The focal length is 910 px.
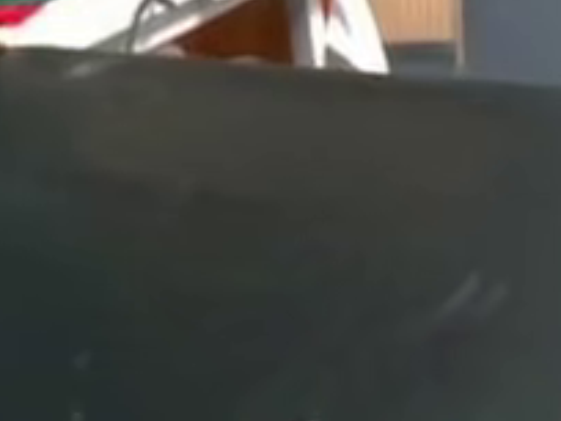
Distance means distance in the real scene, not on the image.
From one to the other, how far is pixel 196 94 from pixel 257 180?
175 millimetres

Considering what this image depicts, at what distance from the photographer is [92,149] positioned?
679 millimetres

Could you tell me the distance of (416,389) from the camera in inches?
15.36

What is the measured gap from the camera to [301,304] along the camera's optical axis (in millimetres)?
465

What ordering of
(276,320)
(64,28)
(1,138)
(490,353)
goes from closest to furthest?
1. (490,353)
2. (276,320)
3. (1,138)
4. (64,28)

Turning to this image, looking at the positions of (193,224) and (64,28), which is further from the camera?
(64,28)

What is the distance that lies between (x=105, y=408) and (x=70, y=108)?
15.24 inches

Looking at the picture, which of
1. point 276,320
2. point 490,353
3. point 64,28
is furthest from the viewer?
point 64,28

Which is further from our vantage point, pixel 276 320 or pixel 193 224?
pixel 193 224

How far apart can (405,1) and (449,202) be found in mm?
2363

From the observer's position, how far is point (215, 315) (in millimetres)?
472

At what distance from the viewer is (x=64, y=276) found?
533 millimetres

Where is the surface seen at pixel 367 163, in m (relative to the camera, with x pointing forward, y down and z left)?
(0.590, -0.030, -0.058)

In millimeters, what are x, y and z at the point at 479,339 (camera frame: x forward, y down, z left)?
(412, 60, -93)

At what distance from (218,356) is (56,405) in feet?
0.243

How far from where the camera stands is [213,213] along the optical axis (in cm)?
56.8

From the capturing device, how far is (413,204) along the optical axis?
533mm

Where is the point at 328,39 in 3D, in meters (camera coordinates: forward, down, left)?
(1.406, -0.261, -0.078)

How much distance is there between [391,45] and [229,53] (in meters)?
1.578

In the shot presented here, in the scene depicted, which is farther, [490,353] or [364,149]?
[364,149]

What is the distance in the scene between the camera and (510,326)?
0.416m

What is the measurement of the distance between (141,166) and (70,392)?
0.234 m

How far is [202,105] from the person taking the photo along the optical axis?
28.43 inches
